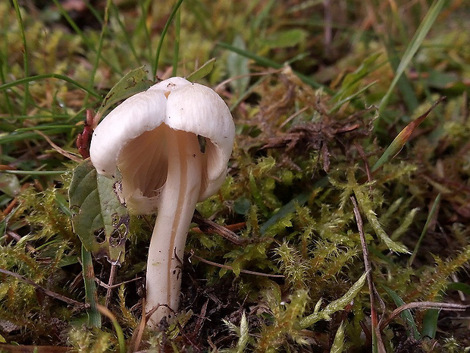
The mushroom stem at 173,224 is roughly 0.6 cm across.
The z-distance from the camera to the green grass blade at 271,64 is 14.6 cm.
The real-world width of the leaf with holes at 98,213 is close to 1.0 cm.
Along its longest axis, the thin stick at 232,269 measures 1.8 cm.
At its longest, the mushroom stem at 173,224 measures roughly 3.4 cm.
